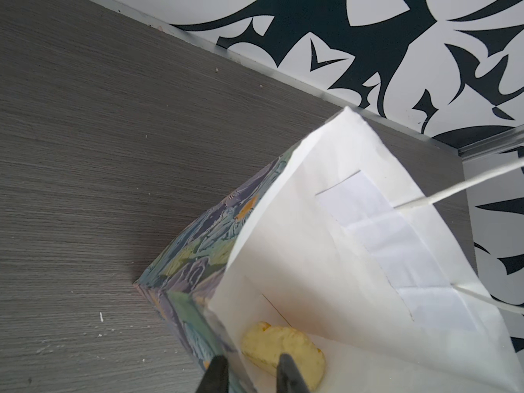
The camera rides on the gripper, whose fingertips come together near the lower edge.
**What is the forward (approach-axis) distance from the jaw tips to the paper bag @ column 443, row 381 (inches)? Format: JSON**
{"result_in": 2.3}

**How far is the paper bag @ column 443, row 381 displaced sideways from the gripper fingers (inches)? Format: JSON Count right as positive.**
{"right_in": 5.8}

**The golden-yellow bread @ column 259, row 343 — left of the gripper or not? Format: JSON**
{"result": false}

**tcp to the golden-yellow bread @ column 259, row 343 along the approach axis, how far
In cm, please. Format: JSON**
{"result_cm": 12.2}

